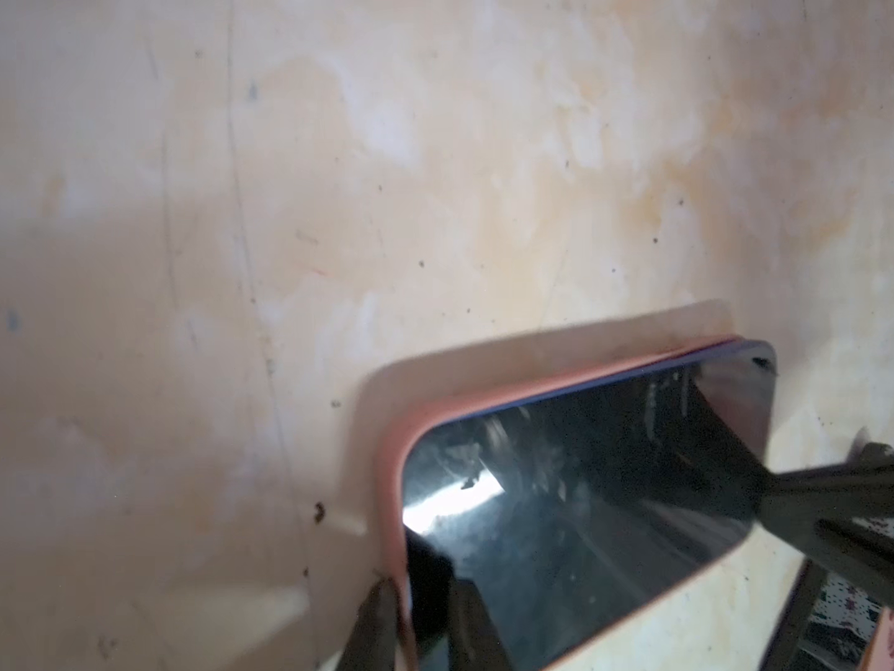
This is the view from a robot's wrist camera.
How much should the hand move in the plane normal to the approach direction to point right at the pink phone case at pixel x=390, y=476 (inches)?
Left 0.2 inches, up 1.1 inches.
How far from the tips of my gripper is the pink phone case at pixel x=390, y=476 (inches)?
1.2 inches.
